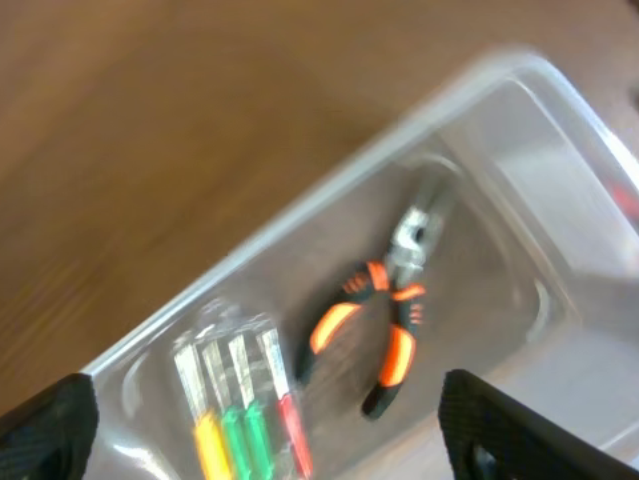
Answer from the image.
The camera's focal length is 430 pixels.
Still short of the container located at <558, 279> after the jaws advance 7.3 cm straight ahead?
yes
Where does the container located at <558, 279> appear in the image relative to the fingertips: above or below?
In the image, the container located at <558, 279> is above the fingertips.
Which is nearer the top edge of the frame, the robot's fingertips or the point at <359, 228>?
The point at <359, 228> is closer to the top edge than the robot's fingertips.
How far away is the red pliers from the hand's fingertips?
approx 20.7 cm
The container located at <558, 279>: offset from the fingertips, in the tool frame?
The fingertips will meet the container located at <558, 279> after a gripper-frame move of 19.1 cm right, 7.6 cm down and 17.5 cm forward.
